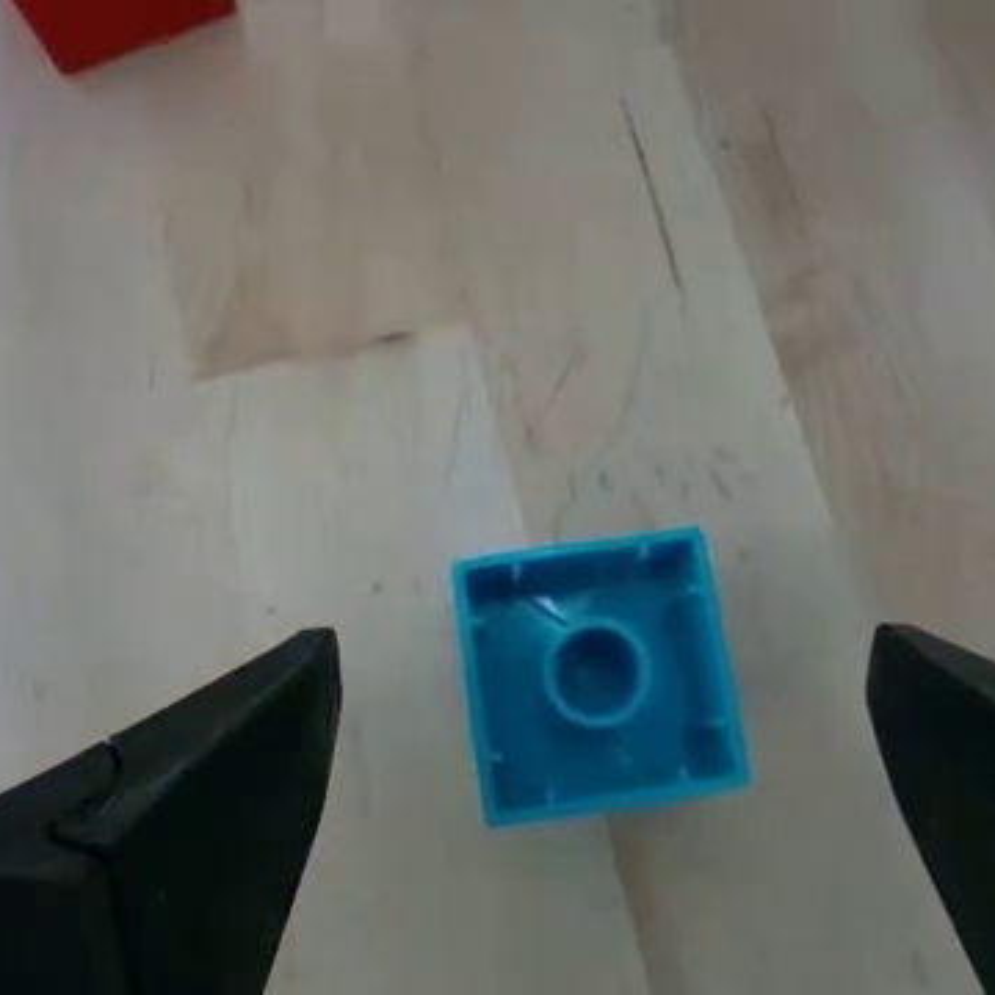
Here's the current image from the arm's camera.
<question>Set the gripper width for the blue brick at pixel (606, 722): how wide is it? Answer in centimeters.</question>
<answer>3.1</answer>
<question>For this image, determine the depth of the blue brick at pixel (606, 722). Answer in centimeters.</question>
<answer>10.6</answer>
